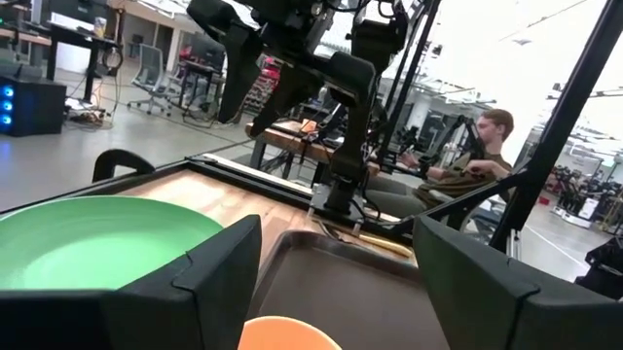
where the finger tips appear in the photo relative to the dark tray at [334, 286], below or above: Above.
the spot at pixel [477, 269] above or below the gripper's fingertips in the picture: Below.
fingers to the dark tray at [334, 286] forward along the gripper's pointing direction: 28.7 centimeters.
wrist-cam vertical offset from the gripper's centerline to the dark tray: Down 25.5 centimeters.
